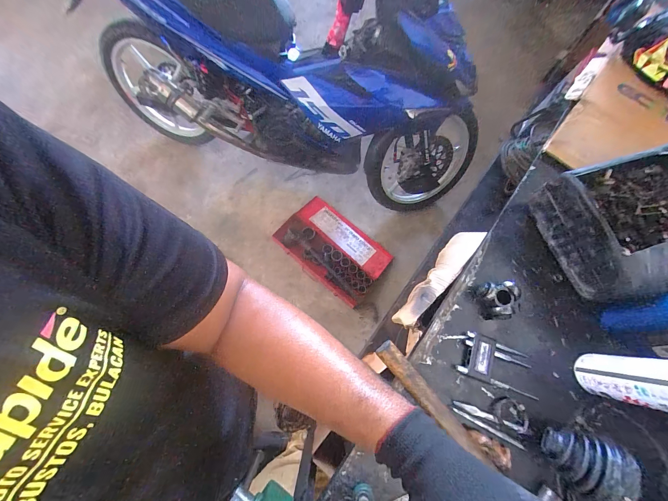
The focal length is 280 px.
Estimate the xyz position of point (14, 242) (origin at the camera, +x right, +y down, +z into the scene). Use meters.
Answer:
(-0.151, -0.004, 0.133)

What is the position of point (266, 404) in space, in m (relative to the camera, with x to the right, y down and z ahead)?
(-0.292, 0.667, 1.219)

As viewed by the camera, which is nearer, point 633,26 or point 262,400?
point 633,26

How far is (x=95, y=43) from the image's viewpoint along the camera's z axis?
1342 mm

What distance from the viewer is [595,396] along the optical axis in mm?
480

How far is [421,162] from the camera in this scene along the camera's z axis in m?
1.375

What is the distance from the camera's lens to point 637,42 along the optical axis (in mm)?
781

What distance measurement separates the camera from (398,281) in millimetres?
1434

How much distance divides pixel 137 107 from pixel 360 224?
1.379 m

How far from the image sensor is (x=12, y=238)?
13.2 cm

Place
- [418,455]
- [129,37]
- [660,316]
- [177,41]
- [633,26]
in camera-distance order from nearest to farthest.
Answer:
1. [418,455]
2. [660,316]
3. [633,26]
4. [177,41]
5. [129,37]

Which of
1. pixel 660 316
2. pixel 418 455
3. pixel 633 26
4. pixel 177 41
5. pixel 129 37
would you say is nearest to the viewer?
pixel 418 455

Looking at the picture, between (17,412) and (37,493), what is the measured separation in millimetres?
49

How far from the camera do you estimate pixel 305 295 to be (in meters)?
1.321

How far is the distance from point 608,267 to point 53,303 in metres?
0.695

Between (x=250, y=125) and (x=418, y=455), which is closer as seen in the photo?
(x=418, y=455)

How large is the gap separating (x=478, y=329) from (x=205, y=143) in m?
1.648

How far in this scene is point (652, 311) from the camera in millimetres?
441

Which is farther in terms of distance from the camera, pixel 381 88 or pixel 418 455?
pixel 381 88

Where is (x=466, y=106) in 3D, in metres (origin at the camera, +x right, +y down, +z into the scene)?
(0.598, -0.652, 1.274)

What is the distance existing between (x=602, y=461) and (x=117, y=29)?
2.073 m

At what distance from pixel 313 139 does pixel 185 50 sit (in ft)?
1.867

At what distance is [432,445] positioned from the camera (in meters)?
0.212
